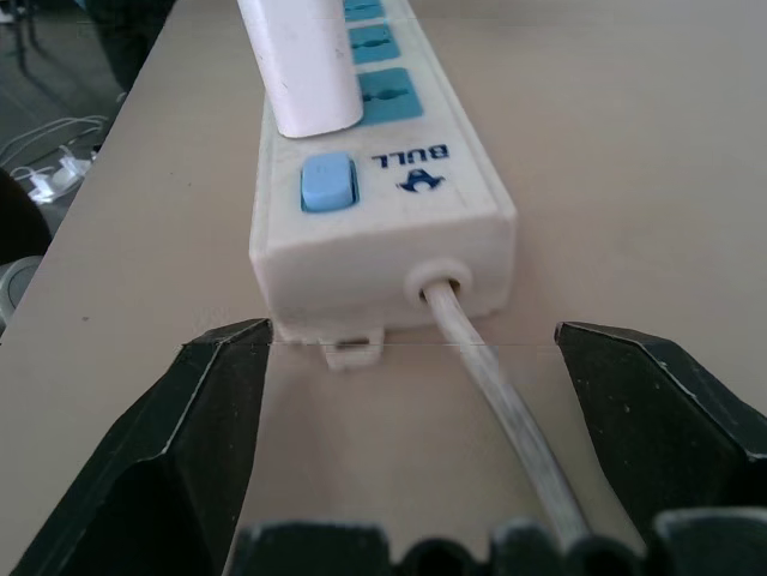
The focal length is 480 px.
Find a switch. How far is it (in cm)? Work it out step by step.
Location: (328, 183)
Endpoints: (301, 184), (356, 180)
Span in pixels = sqrt((356 - 301)^2 + (184 - 180)^2) = 55 px
Real span ≈ 1.3 cm
Depth = focal length * real span / span in pixels = 480 * 1.3 / 55 = 11.3 cm
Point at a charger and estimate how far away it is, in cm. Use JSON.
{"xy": [299, 65], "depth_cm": 11.9}
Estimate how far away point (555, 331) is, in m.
0.113
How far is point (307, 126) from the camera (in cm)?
12.9
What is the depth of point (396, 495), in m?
0.101
